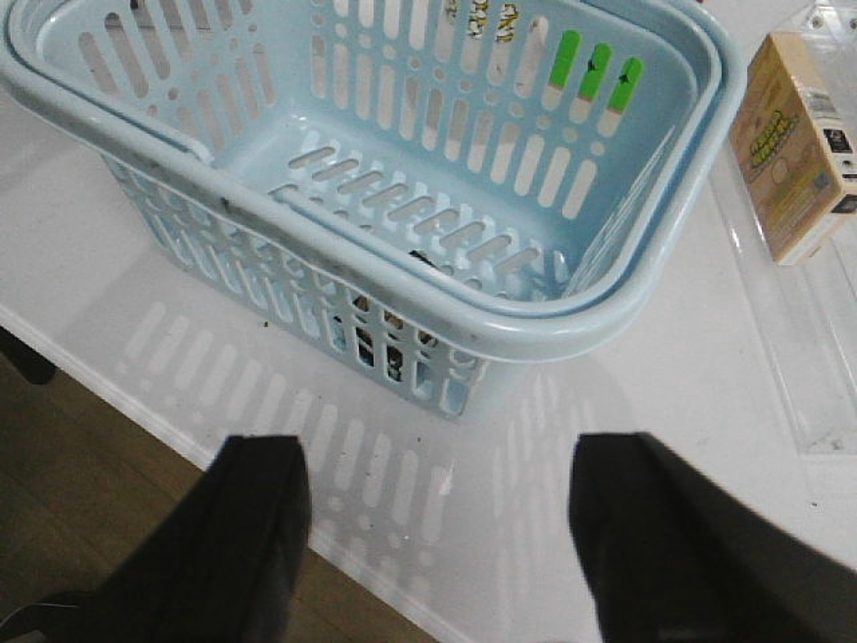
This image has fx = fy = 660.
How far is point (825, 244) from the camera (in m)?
0.501
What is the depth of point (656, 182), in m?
0.274
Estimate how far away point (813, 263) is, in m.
0.495
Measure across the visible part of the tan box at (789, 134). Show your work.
Real size ≈ 15.3 cm
Edge pixels: (760, 50), (825, 239)
Size in the image = sqrt((825 - 760)^2 + (239 - 50)^2) = 200 px
